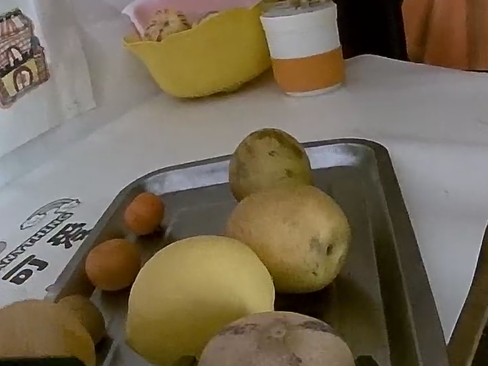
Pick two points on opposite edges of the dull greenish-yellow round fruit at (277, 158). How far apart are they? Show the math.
Actual span ≈ 4.8 cm
Edge pixels: (229, 169), (306, 152)
Span in the image = √((306 - 229)² + (169 - 152)²) = 79 px
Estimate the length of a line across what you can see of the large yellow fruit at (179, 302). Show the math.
Actual span ≈ 6.3 cm
Edge pixels: (126, 335), (255, 255)
Span in the image = √((255 - 126)² + (335 - 255)²) = 152 px
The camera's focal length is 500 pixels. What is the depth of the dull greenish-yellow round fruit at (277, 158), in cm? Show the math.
Depth = focal length · actual span / span in the image = 500 · 4.8 / 79 = 30.4 cm
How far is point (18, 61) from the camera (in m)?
0.47
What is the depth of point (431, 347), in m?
0.17
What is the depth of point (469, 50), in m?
0.75
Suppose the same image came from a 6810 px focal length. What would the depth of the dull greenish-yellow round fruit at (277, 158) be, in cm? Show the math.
Depth = focal length · actual span / span in the image = 6810 · 4.8 / 79 = 413.8 cm
